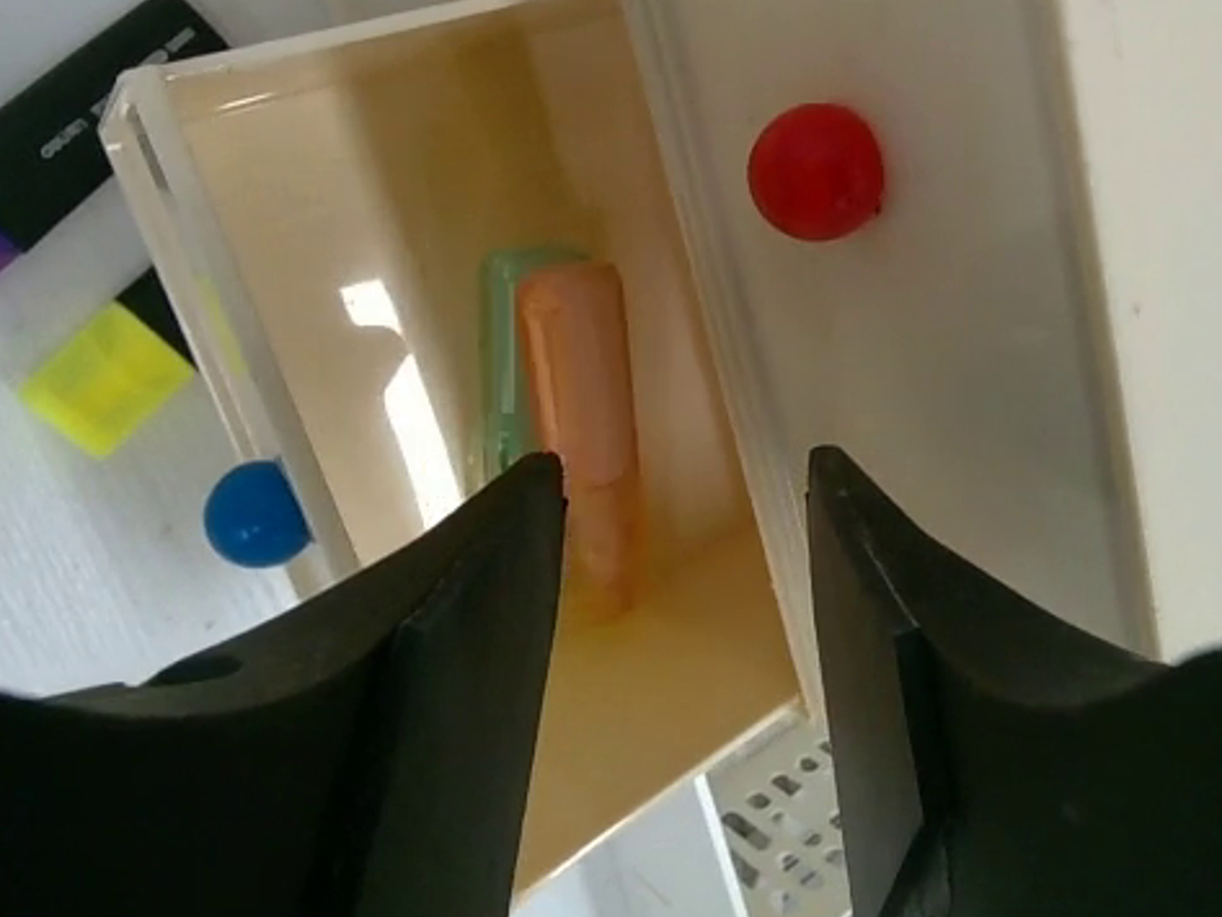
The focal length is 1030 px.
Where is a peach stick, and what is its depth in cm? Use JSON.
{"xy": [582, 409], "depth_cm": 22.2}
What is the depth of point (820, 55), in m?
0.140
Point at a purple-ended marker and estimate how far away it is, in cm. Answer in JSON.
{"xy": [32, 151], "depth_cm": 24.2}
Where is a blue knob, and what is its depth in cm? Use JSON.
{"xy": [257, 515], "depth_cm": 17.7}
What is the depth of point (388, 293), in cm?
23.1
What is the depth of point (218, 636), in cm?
28.8
